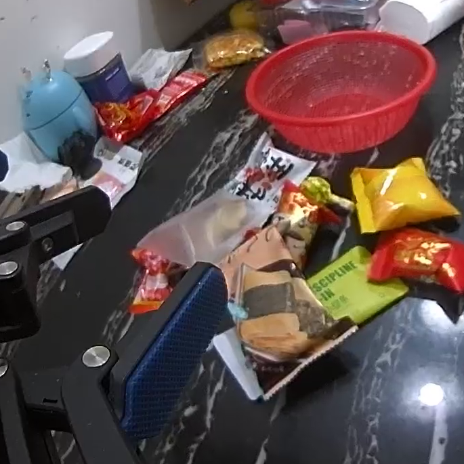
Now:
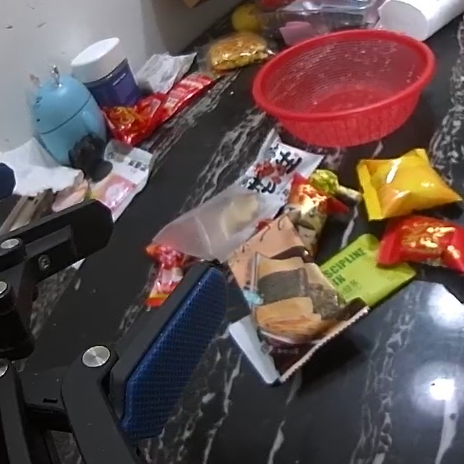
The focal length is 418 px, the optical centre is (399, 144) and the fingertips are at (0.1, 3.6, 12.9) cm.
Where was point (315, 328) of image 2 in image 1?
[301, 347]
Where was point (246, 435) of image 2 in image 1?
[229, 452]
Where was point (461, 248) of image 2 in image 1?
[457, 265]
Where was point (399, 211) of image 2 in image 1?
[393, 224]
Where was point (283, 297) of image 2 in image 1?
[269, 312]
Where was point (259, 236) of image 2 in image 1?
[245, 246]
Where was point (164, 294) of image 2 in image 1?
[150, 300]
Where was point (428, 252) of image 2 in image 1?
[422, 268]
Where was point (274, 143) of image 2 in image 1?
[266, 148]
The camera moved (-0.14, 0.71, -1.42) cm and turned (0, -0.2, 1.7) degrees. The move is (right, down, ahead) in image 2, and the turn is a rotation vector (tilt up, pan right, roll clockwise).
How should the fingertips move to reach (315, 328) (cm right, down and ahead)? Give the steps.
Match in image 1: (301, 347)
Lens distortion: too large to triangulate
Depth by eye ≈ 22.1 cm
Right of the camera ≈ -4.8 cm
Down from the camera ≈ 10.6 cm
Offset = (right, down, depth) − fingertips = (-4.8, 10.6, 22.1) − (0.1, 3.6, 12.9) = (-4.9, 7.0, 9.2) cm
If I closed now, would that point be between the fingertips? no
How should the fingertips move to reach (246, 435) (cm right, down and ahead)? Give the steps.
Match in image 1: (229, 452)
Lens distortion: too large to triangulate
Depth by eye ≈ 19.5 cm
Right of the camera ≈ -9.2 cm
Down from the camera ≈ 17.6 cm
Offset = (right, down, depth) − fingertips = (-9.2, 17.6, 19.5) − (0.1, 3.6, 12.9) = (-9.3, 14.0, 6.6) cm
If I closed now, would that point be between the fingertips? no
